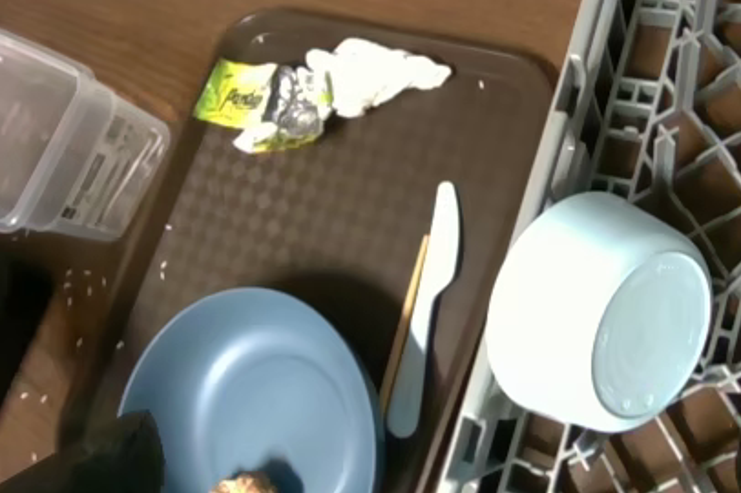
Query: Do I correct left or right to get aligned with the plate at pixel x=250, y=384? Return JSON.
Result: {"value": "left"}
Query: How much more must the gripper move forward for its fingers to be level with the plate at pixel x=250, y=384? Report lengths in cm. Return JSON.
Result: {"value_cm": 27.0}
